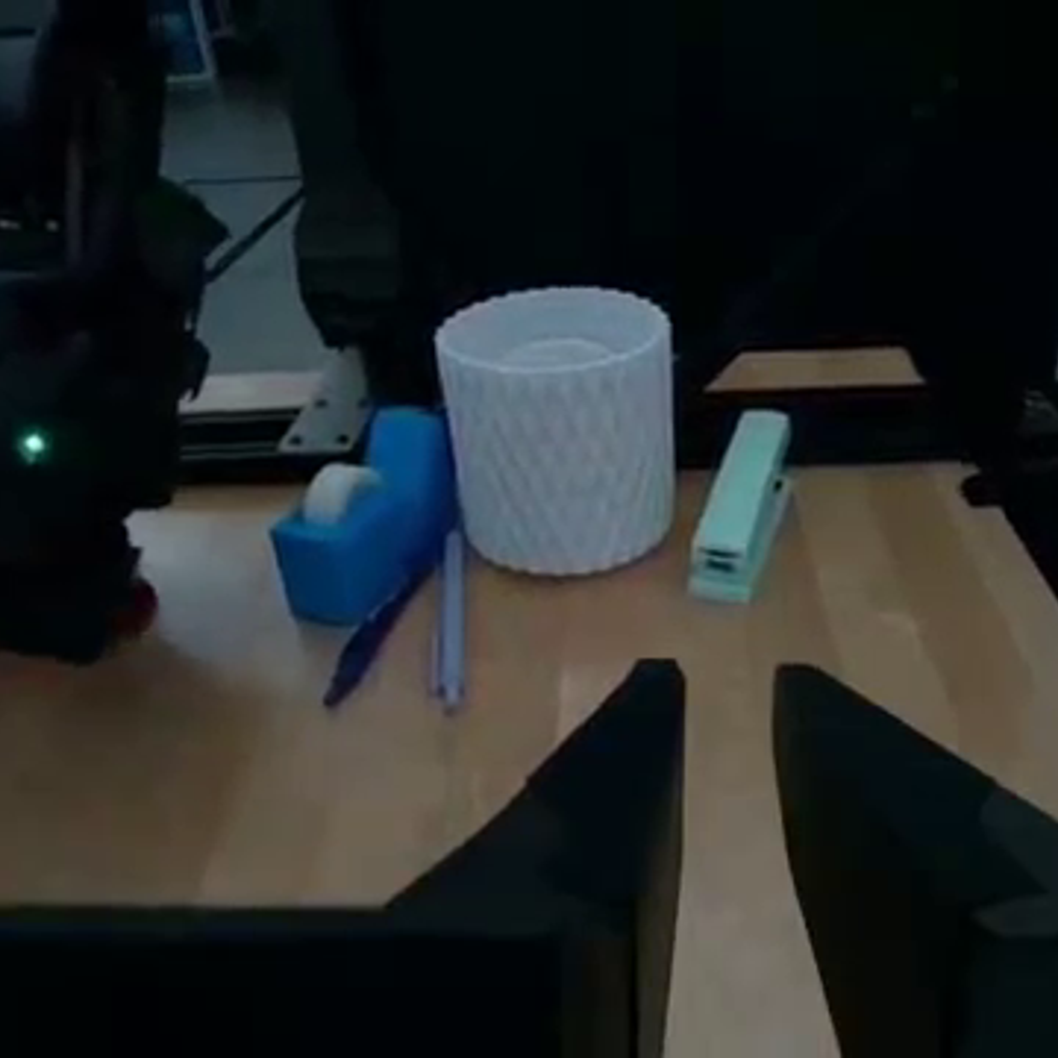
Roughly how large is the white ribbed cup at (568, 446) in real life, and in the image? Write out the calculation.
True span ≈ 15.7 cm
Edges: (546, 288), (586, 571)
Span in the image = √((586 - 546)² + (571 - 288)²) = 286 px
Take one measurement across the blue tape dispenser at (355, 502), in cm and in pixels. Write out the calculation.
True span ≈ 6.7 cm
Edges: (323, 470), (416, 563)
Span in the image = √((416 - 323)² + (563 - 470)²) = 132 px
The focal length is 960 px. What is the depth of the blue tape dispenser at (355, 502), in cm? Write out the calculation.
Depth = focal length · true span / span in the image = 960 · 6.7 / 132 = 48.7 cm
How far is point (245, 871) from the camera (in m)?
0.36
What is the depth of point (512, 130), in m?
0.56
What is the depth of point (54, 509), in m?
0.31
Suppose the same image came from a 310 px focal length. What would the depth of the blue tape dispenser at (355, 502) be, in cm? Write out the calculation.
Depth = focal length · true span / span in the image = 310 · 6.7 / 132 = 15.7 cm
